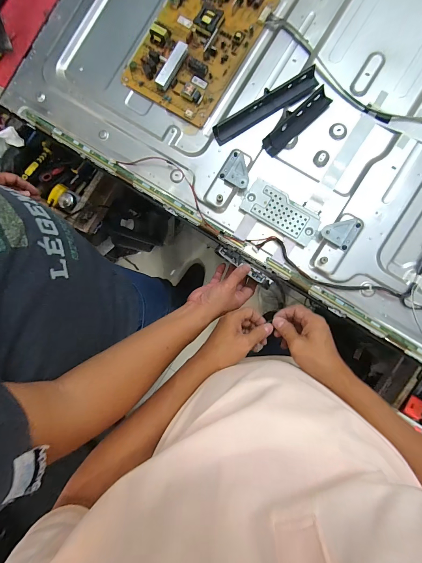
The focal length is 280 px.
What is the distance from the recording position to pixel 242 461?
0.245 metres

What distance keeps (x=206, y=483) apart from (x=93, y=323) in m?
0.282

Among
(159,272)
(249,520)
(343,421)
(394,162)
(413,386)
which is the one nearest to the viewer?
(249,520)

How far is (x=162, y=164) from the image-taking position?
1.793 feet

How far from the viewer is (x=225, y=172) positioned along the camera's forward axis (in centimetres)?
52.8

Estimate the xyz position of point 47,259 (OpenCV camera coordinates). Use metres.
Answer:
(-0.209, -0.028, 0.358)

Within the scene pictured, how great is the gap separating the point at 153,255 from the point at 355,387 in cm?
110.4

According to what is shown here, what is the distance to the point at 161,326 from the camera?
421 millimetres

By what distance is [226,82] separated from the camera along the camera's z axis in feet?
1.777

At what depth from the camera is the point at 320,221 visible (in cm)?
51.6

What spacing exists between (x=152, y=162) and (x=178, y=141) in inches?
2.57

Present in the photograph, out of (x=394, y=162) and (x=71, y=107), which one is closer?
(x=394, y=162)

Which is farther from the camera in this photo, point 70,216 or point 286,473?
point 70,216

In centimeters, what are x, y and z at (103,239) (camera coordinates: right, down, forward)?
(-47.5, -18.4, 124.4)

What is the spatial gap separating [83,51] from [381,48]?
0.580m

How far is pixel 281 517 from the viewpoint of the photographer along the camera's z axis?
20.5cm

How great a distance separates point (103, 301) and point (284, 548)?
0.401 m

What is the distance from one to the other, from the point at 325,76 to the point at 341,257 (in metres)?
0.340

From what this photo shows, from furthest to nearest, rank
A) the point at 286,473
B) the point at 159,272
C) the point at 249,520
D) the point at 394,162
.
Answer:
the point at 159,272 > the point at 394,162 > the point at 286,473 > the point at 249,520

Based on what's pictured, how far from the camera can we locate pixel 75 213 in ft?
2.232

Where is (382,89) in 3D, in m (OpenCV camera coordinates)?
(0.321, -0.358, 0.525)

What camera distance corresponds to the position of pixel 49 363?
0.341 m
